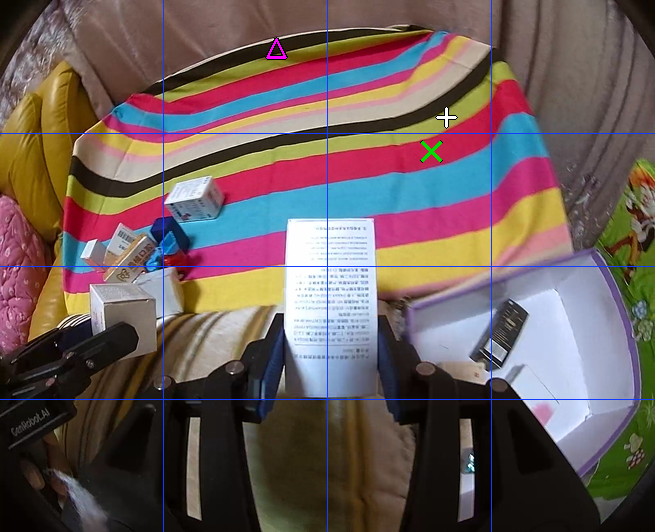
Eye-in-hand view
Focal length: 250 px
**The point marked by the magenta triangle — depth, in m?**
approximately 0.44 m

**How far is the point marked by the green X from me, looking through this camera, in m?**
approximately 0.30 m

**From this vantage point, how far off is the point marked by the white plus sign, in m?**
approximately 0.31 m

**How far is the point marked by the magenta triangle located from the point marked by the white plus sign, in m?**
approximately 0.44 m

